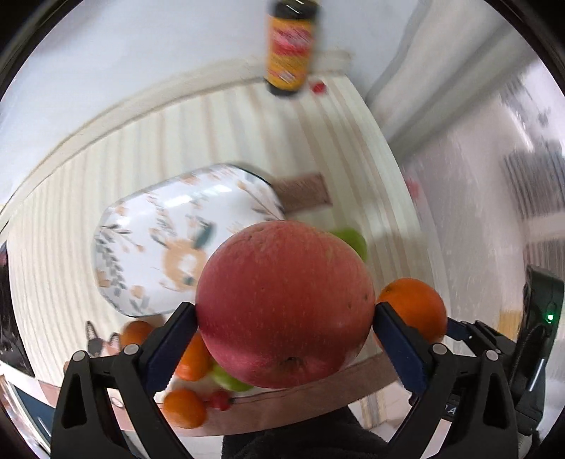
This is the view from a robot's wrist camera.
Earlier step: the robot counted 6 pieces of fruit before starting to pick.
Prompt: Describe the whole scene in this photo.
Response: A black gripper holds a large reddish round fruit above a striped, light-coloured surface. A white plate with a floral pattern lies on the surface, with orange, green and red fruit scattered around it. A small bottle with a colourful label stands near the top.

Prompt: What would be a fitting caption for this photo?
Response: A robot gripper lifts a piece of fruit over a table with a patterned plate.

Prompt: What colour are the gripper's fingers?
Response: The gripper's fingers are black.

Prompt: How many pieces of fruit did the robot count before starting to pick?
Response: The robot counted 6 pieces of fruit.

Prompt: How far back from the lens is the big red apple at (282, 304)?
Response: 0.079 meters

